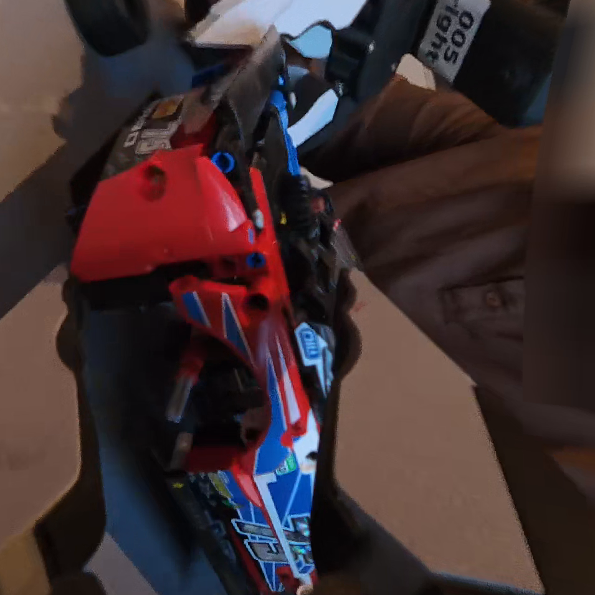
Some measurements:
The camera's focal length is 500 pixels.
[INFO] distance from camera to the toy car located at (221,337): 13 cm
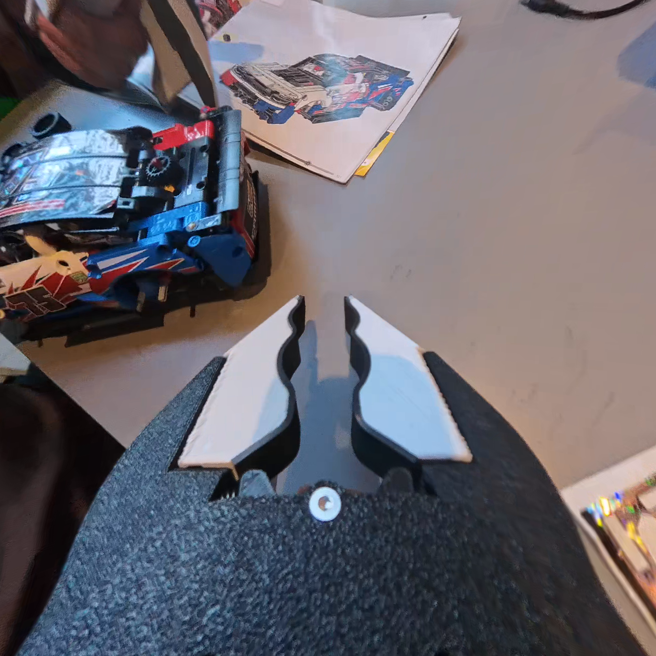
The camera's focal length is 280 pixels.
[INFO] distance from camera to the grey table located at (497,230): 19 cm
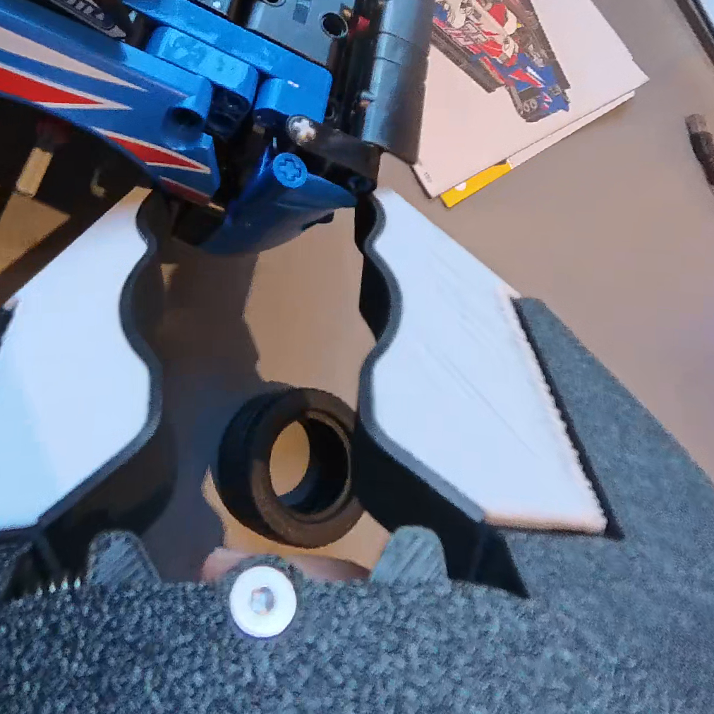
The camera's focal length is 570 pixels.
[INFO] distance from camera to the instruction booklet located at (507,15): 28 cm
